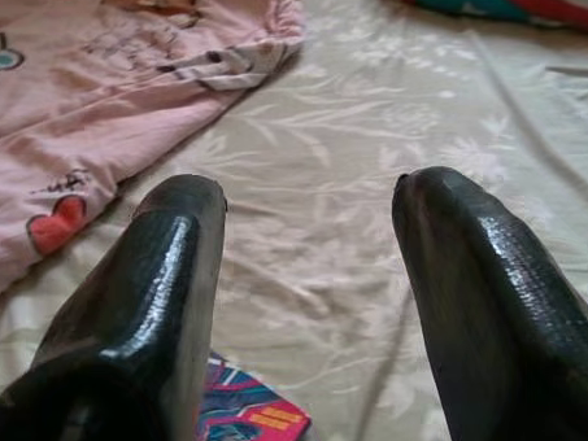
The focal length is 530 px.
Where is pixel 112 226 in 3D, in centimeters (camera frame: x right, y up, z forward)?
(-19.8, -0.6, 56.3)

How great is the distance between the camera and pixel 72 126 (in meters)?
0.629

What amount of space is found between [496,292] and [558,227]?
59.7 cm

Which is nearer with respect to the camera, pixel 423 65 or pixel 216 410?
pixel 216 410

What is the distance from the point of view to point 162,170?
0.632 meters

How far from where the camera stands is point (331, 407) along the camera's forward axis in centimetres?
42.3

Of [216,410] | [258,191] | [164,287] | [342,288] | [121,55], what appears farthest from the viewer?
[121,55]

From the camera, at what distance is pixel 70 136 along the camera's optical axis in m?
0.613

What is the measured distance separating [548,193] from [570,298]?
2.099ft

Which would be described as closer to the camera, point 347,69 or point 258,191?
point 258,191

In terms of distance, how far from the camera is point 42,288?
49.7 centimetres

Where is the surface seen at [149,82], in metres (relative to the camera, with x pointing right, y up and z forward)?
(-0.196, 0.187, 0.699)

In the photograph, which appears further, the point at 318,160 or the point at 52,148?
the point at 318,160

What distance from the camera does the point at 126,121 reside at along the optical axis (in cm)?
65.0

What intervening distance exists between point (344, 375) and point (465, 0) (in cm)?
82.7

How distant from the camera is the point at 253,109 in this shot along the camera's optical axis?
0.751m

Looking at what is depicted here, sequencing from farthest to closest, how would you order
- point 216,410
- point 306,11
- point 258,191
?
point 306,11, point 258,191, point 216,410

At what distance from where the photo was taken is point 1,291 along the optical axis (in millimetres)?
480

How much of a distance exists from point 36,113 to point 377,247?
17.84 inches

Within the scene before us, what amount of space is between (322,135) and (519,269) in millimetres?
659

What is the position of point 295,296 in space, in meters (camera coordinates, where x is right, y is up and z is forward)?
(0.000, -0.074, 0.507)

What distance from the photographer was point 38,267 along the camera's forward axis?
0.513 m

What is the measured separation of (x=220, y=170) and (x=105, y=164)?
137mm
